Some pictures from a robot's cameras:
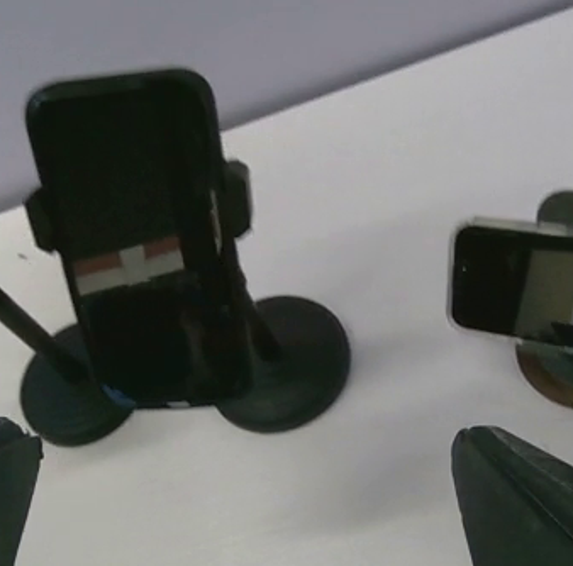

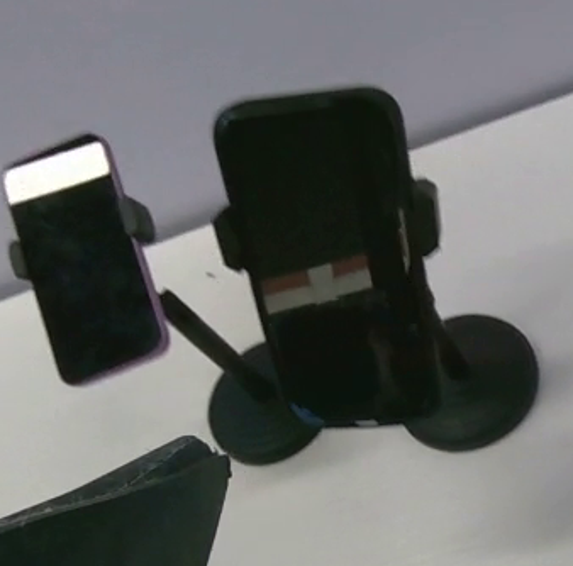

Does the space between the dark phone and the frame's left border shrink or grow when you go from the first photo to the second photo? grow
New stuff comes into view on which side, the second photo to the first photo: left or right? right
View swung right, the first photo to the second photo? no
